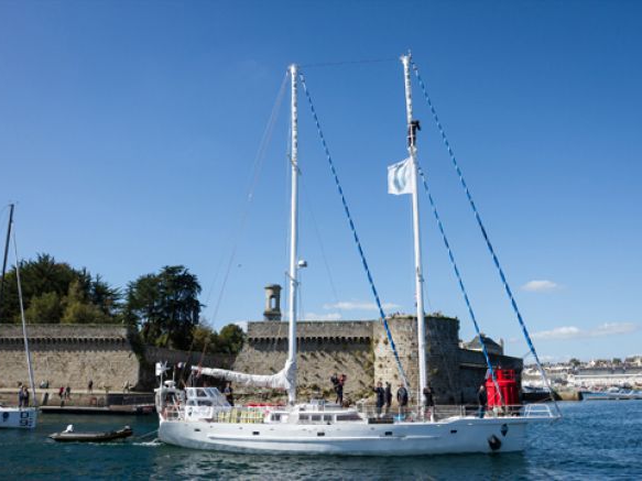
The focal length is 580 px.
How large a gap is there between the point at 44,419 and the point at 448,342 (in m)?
27.1

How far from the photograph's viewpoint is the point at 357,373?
42826 millimetres

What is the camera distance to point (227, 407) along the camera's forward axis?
23.2 metres

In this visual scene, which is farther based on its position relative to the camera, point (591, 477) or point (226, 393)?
point (226, 393)

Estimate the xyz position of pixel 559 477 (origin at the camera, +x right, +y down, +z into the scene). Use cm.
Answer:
(747, 740, 1792)

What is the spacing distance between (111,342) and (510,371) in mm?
35077

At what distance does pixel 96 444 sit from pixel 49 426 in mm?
9535

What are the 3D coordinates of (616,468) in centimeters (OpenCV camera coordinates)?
(1018, 787, 1976)

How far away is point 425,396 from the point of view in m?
21.5

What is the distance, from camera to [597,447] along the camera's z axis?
990 inches

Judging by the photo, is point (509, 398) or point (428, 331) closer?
point (509, 398)

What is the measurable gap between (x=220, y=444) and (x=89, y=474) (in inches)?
202

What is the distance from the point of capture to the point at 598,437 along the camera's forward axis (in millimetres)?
29267

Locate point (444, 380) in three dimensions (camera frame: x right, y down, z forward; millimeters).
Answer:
(8617, 9770, 40231)

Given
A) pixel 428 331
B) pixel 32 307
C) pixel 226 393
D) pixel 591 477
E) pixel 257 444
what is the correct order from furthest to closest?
pixel 32 307 → pixel 428 331 → pixel 226 393 → pixel 257 444 → pixel 591 477

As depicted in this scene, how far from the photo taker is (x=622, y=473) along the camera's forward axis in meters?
18.7

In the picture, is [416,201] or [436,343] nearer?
[416,201]

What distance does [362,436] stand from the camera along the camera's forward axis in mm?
20503

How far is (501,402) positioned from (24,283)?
5258 cm

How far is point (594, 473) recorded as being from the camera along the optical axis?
18612 millimetres

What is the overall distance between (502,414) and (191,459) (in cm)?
1162

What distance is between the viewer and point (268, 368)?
44.2 meters

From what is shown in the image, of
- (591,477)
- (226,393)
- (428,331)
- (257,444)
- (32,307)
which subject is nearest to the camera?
(591,477)
